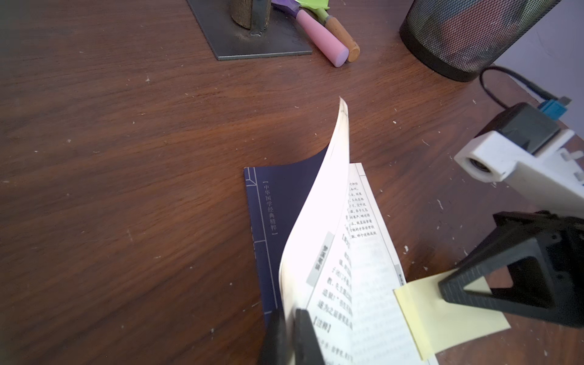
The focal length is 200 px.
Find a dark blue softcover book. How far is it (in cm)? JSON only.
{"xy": [278, 186], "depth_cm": 19.4}
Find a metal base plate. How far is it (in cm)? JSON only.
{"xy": [232, 42], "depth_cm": 26.3}
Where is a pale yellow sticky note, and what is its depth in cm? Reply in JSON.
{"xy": [443, 323], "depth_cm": 17.6}
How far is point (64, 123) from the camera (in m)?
0.17
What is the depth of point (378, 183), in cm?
22.6
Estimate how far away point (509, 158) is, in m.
0.15
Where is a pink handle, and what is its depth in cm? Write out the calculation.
Position in the image: (329, 44)
Opposite edges: (297, 13), (345, 61)
Span in the image = √((345 − 297)² + (61 − 13)²) = 68 px
Real span ≈ 10.6 cm
Distance from the camera = focal length × real span / span in the image = 200 × 10.6 / 68 = 31.2 cm
